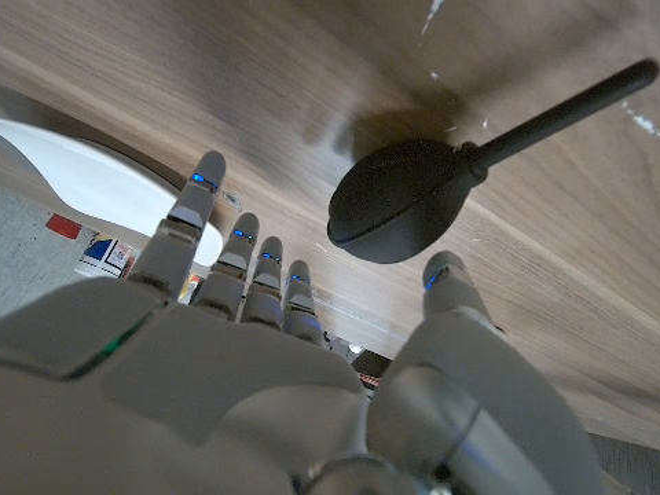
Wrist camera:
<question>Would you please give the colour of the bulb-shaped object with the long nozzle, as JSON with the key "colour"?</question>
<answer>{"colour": "black"}</answer>
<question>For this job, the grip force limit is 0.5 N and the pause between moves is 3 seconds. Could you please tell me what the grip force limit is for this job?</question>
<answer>The grip force limit is 0.5 N.</answer>
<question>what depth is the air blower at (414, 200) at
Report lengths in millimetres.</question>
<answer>129</answer>
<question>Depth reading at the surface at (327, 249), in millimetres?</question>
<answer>308</answer>
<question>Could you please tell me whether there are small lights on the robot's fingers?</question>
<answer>Yes, there are small lights on the fingers.</answer>
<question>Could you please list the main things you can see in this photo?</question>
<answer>I can see a robotic hand, a bulb-shaped object with a long nozzle, a curved dish-like object and a wood-grain surface.</answer>
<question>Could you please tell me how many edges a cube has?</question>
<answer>Twelve edges</answer>
